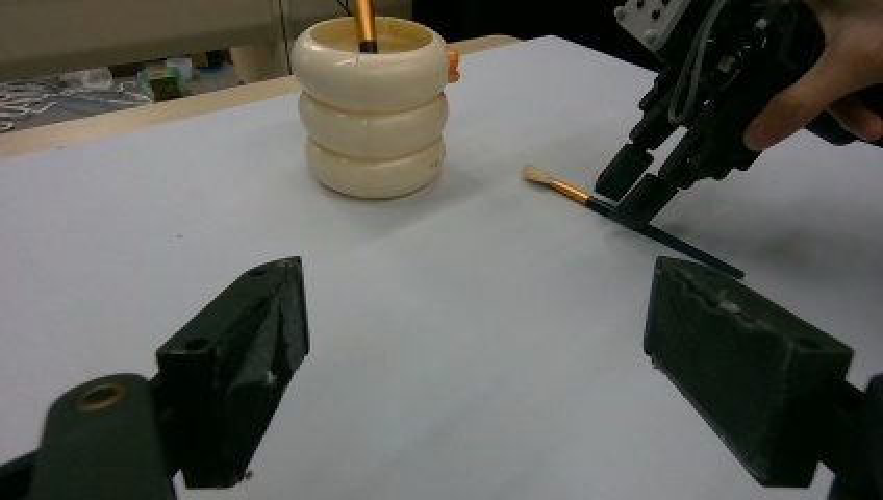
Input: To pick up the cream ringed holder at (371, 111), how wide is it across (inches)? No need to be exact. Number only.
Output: 4
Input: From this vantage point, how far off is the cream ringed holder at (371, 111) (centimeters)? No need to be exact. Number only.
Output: 27
